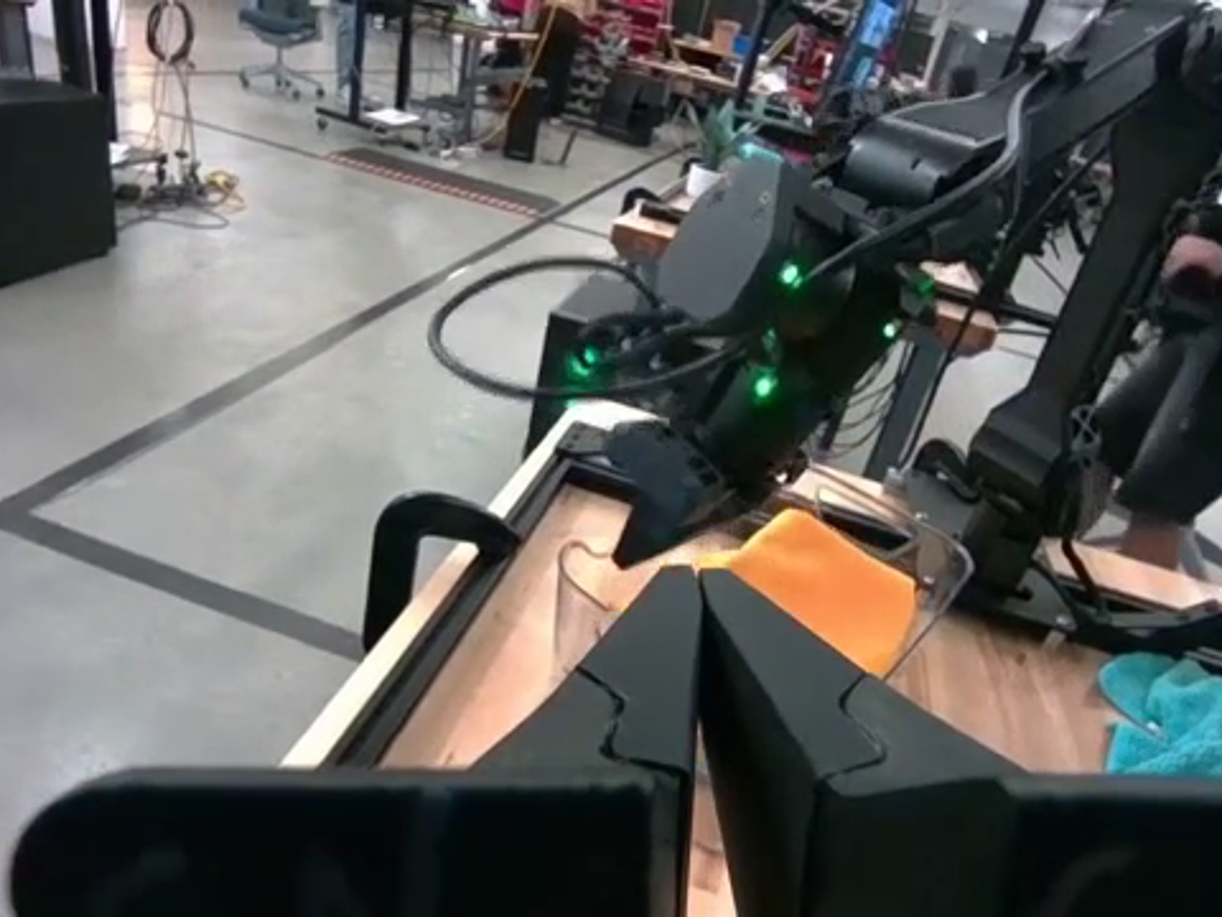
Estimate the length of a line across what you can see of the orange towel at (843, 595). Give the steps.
Real size ≈ 10.2 cm
Endpoints: (750, 539), (907, 634)
Size in the image = √((907 - 750)² + (634 - 539)²) = 184 px
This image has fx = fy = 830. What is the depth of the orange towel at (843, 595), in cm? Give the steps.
Distance from the camera = focal length × real size / size in the image = 830 × 10.2 / 184 = 46.0 cm
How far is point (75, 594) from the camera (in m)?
1.630
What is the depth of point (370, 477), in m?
2.209
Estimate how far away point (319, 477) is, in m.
2.160
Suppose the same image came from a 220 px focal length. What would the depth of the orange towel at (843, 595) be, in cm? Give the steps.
Distance from the camera = focal length × real size / size in the image = 220 × 10.2 / 184 = 12.2 cm
